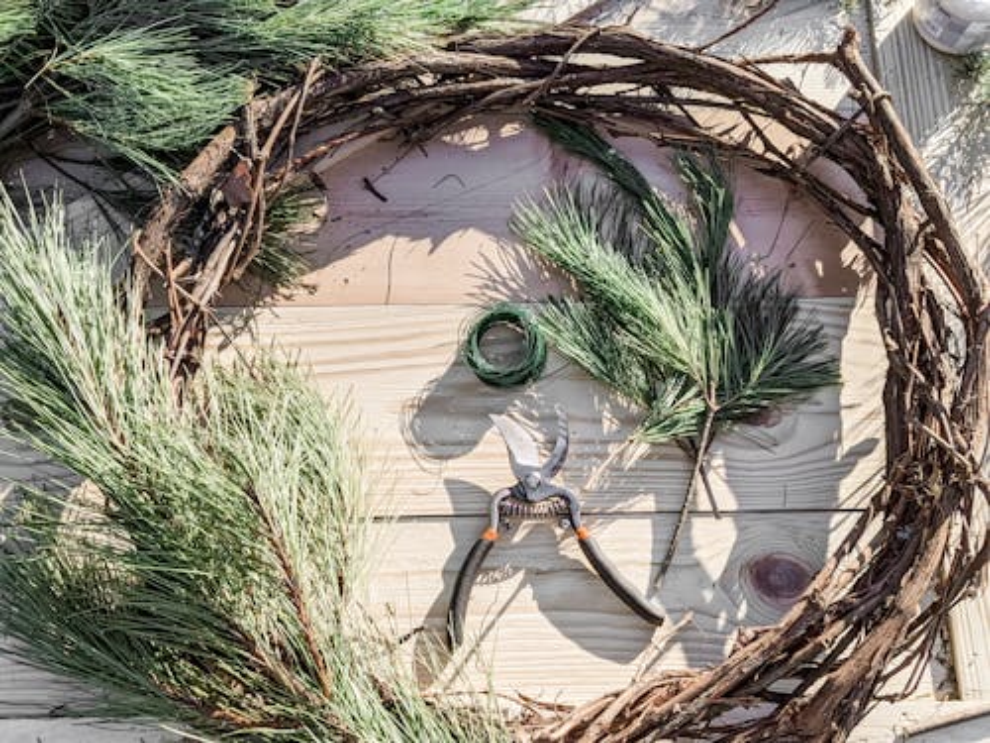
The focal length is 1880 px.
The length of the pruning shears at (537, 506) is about 0.20m.
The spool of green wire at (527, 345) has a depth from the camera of 1.53m.
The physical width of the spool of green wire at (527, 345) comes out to 0.07m.
